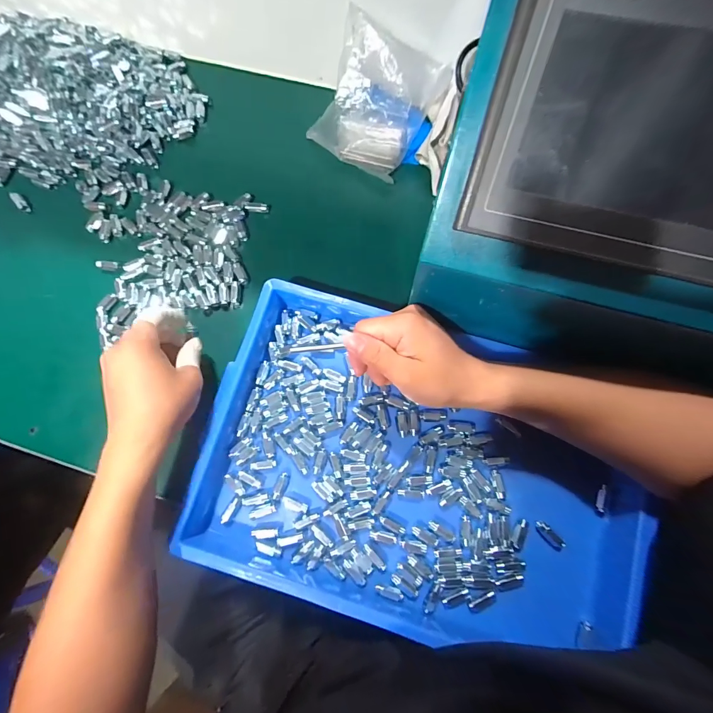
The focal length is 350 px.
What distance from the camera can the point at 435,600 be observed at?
346mm

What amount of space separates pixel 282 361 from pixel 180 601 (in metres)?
0.361

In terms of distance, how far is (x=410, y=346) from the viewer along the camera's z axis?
289mm

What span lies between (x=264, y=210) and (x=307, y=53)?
222 millimetres

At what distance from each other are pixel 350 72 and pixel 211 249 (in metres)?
0.263

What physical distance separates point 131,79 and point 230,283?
0.326 metres

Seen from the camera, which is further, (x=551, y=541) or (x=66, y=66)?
(x=66, y=66)

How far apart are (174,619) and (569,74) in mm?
676

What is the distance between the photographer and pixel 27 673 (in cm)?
25.1

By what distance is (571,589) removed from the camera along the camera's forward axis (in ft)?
1.124

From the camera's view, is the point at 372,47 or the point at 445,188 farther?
the point at 372,47

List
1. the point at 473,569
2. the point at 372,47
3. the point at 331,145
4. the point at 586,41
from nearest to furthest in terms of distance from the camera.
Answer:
1. the point at 586,41
2. the point at 473,569
3. the point at 372,47
4. the point at 331,145

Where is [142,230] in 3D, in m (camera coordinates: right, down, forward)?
(-0.276, -0.162, 0.454)

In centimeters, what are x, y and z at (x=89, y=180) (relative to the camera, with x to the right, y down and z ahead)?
(-35.7, -23.5, 47.2)

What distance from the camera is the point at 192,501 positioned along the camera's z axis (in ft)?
1.136

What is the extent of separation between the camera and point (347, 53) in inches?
15.74

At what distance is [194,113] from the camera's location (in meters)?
0.490

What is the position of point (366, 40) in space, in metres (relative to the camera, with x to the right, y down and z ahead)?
(0.011, -0.346, 0.387)

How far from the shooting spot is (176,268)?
1.443 ft

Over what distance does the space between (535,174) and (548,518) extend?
1.056 ft

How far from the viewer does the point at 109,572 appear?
272mm

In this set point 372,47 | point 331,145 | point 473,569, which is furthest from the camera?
point 331,145

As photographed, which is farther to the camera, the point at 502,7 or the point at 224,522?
the point at 224,522
